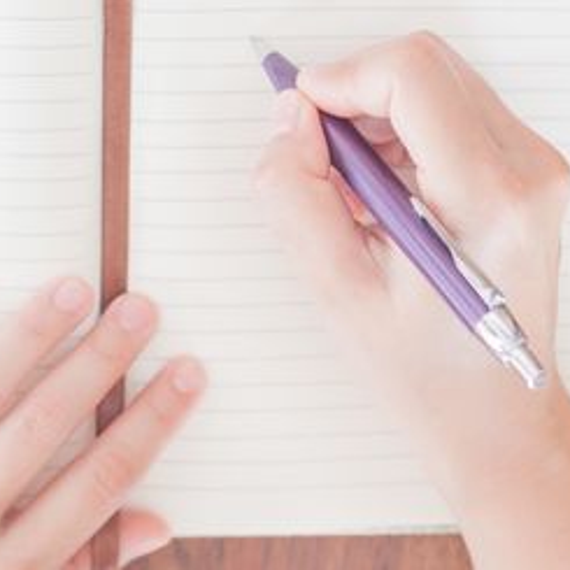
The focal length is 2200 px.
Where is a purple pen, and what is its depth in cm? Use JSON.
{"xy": [417, 231], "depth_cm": 56.9}
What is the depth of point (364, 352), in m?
0.607
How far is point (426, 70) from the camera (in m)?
0.584
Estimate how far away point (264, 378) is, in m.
0.638
